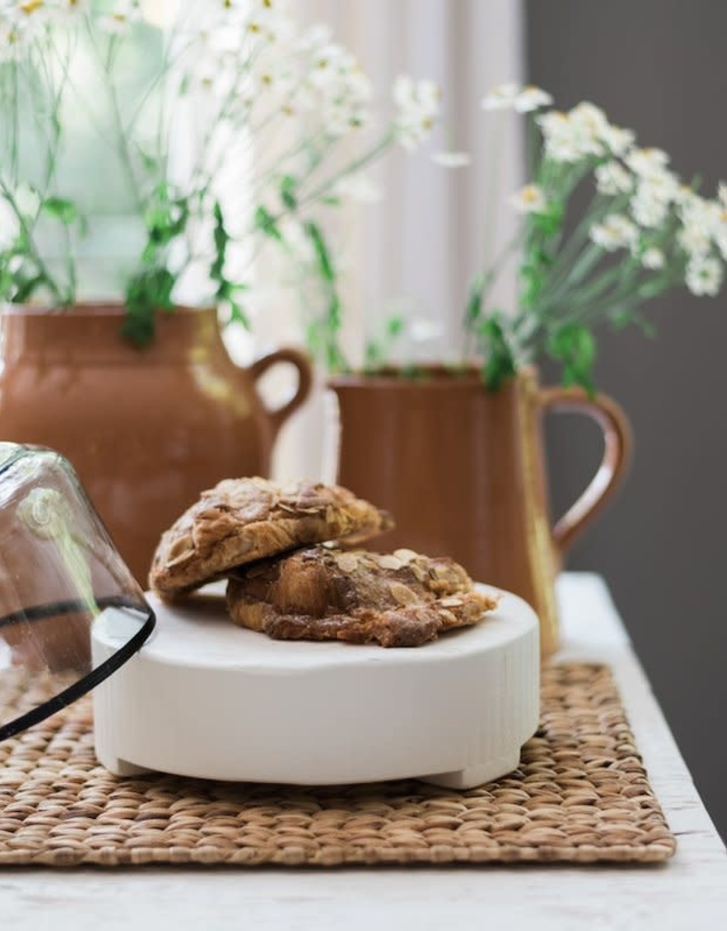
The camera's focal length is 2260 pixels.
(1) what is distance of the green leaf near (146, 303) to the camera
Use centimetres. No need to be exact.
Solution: I'd say 143 cm.
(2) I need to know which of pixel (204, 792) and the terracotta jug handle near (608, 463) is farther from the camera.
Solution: The more distant is the terracotta jug handle near (608, 463).
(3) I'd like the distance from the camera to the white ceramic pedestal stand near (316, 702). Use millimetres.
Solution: Approximately 1162 mm.
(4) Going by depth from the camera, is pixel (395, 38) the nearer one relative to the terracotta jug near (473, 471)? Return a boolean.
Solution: false
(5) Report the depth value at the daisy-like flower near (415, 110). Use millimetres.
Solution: 1478 mm, roughly.
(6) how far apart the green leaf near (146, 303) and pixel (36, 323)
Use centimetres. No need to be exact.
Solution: Around 7 cm, point to point.
